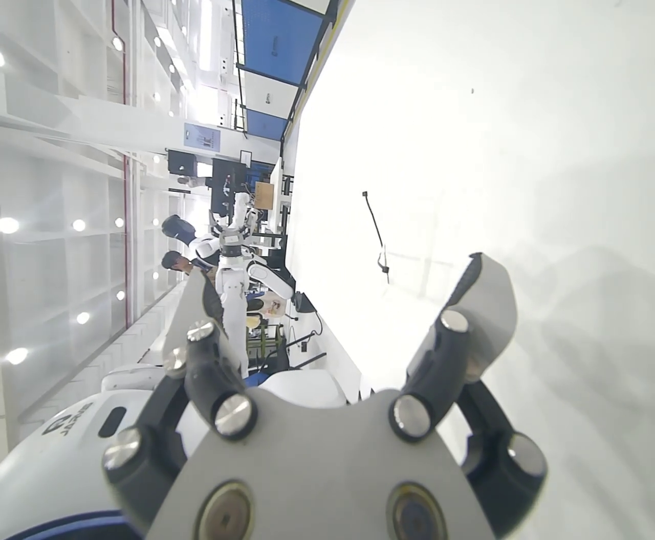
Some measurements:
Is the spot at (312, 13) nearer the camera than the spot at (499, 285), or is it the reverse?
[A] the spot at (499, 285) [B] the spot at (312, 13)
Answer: A
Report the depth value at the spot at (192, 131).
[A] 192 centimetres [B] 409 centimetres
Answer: B
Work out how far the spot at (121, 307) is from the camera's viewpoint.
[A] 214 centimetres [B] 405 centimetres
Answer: B
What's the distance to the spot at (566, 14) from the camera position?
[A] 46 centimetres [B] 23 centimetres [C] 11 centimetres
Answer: C
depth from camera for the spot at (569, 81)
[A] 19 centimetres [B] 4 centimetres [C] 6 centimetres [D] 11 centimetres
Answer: D
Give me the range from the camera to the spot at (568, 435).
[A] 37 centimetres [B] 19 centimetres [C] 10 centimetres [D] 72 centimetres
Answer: C
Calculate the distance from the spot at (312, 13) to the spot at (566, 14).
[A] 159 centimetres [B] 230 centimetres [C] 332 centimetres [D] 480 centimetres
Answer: C
